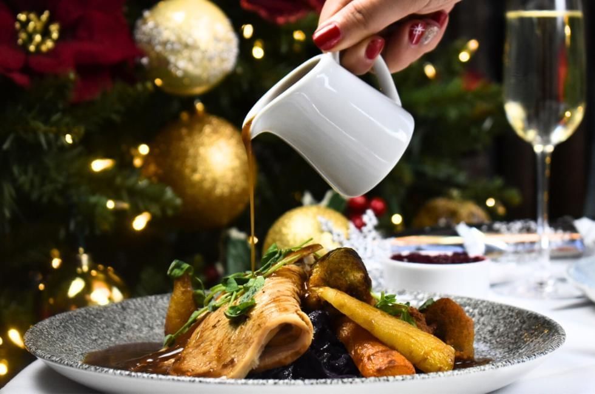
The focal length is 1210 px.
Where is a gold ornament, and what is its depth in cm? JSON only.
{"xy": [201, 169], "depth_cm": 100.7}
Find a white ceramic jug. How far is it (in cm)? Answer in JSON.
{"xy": [337, 122], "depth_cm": 63.4}
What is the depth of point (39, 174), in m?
0.884
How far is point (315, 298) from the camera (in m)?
0.604
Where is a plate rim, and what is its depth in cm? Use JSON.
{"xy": [326, 381], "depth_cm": 52.2}
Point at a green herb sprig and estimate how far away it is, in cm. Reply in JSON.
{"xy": [236, 285], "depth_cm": 62.0}
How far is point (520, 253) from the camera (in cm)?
93.0
